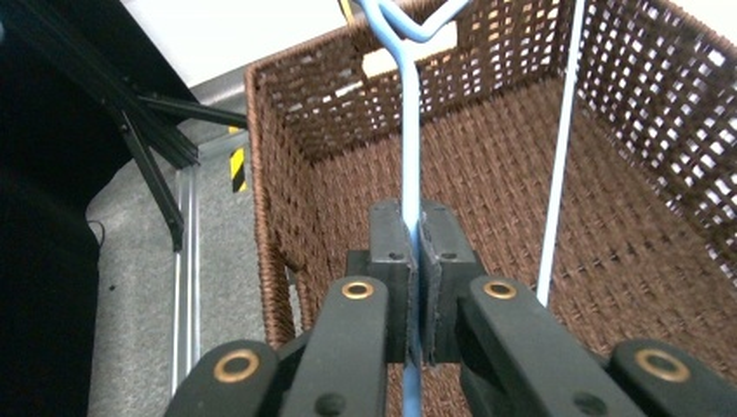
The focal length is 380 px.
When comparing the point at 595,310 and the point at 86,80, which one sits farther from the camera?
the point at 86,80

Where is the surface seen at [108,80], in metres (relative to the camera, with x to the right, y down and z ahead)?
(-0.678, -0.334, 0.974)

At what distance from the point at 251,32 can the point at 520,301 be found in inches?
55.41

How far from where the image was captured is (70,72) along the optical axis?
0.93m

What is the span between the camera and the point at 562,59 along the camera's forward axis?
1.094 ft

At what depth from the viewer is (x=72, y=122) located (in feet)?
3.41

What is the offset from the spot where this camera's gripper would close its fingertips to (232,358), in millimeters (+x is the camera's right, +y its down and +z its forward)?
(-31, 16, -54)

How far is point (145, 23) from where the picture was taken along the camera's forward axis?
1142 millimetres

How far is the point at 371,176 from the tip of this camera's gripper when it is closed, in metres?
0.24

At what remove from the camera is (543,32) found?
0.32 m

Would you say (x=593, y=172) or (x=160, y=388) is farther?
(x=160, y=388)

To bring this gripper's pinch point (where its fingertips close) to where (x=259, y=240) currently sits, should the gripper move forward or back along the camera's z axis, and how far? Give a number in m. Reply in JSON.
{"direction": "forward", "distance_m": 0.088}

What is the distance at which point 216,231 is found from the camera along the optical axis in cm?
110.8

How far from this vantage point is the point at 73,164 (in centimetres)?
109.2

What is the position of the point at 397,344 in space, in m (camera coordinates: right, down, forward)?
(0.006, 0.030, 0.082)

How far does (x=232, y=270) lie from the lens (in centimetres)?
102.9

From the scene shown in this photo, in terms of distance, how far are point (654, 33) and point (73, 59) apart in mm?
1141

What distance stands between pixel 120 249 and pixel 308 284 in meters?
1.18

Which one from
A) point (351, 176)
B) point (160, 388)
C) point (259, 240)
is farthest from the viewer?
point (160, 388)

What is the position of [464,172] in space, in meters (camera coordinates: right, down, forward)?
(0.083, -0.031, 0.327)

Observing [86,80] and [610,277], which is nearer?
[610,277]

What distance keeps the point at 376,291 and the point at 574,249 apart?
0.25m

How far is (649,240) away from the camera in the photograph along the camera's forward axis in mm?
263

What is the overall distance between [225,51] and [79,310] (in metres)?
0.91

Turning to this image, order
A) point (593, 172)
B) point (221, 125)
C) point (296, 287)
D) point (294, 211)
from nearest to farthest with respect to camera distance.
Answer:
point (296, 287) → point (294, 211) → point (593, 172) → point (221, 125)

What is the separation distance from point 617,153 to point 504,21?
0.456 ft

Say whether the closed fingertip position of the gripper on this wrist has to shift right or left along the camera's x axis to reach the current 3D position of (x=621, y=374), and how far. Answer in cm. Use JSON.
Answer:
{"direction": "right", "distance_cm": 2.9}
